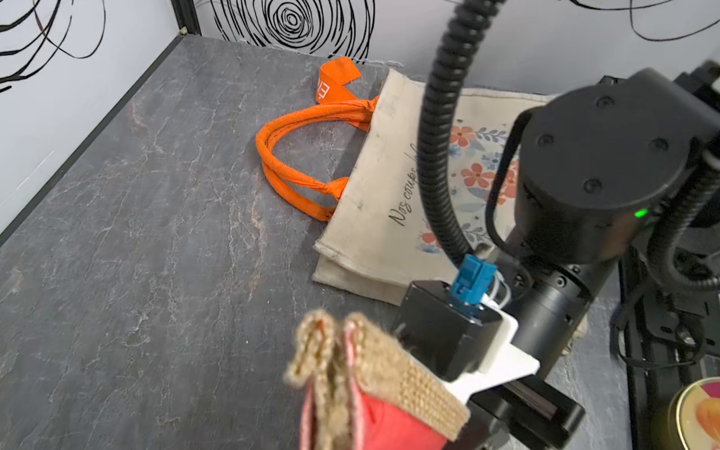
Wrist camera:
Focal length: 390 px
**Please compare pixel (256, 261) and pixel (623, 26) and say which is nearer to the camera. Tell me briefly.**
For pixel (256, 261) versus pixel (623, 26), closer to the camera is pixel (256, 261).

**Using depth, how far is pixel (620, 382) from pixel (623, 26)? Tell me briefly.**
Measured point to point, pixel (620, 382) and pixel (623, 26) are 47.4 centimetres apart.

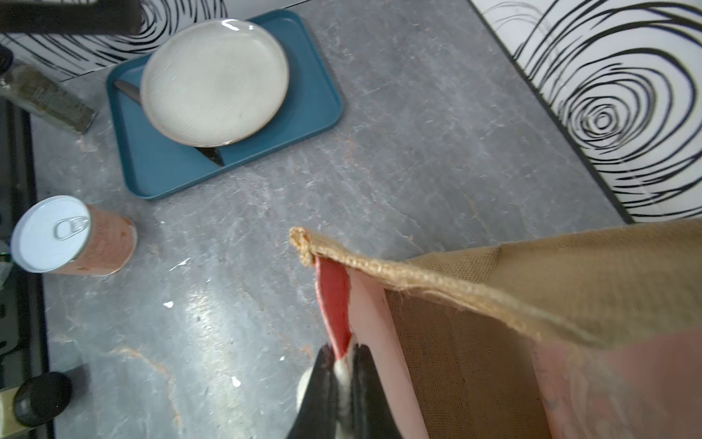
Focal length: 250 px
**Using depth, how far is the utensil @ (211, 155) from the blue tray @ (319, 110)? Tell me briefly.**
Measured point to point, the utensil @ (211, 155) and the blue tray @ (319, 110) are 16.1 centimetres apart.

